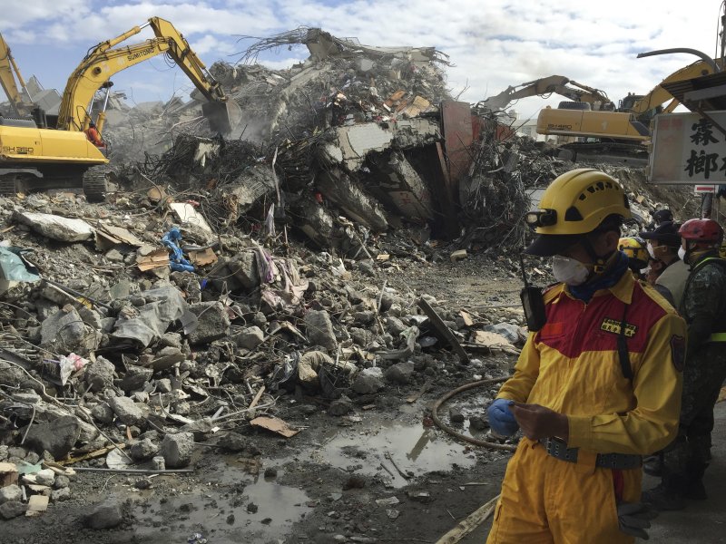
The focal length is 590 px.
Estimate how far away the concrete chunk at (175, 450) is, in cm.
437.1
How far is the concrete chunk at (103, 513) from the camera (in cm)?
353.5
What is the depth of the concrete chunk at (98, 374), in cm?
515.2
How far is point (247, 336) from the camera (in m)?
6.48
